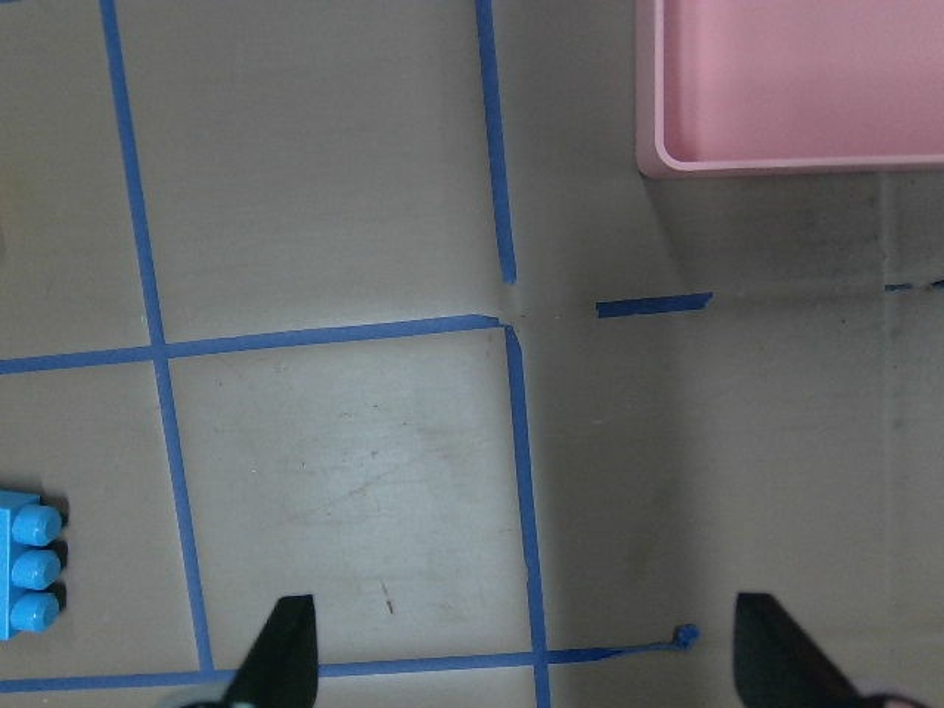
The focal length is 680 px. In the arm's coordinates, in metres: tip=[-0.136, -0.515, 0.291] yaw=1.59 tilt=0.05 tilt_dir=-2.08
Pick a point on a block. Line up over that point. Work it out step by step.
Block: pixel (31, 524)
Where the gripper would land: (519, 403)
Offset right in the image ≈ -0.328 m
Offset up in the image ≈ -0.074 m
Image right, in the arm's axes = (cos(yaw), sin(yaw)) = (cos(1.59), sin(1.59)) = (-0.019, 1.000)
Image up, in the arm's axes = (-sin(yaw), cos(yaw)) = (-1.000, -0.019)
Move = offset right · image right + offset up · image up = -0.328 · (-0.019, 1.000) + (-0.074) · (-1.000, -0.019) = (0.080, -0.327) m
Goal = tip + move = (-0.136, -0.515) + (0.080, -0.327) = (-0.056, -0.842) m
Length of the move = √(0.080² + (-0.327)²) = 0.337 m
Lined up to begin with (within 0.02 m)? 0.337 ≥ 0.02, so no
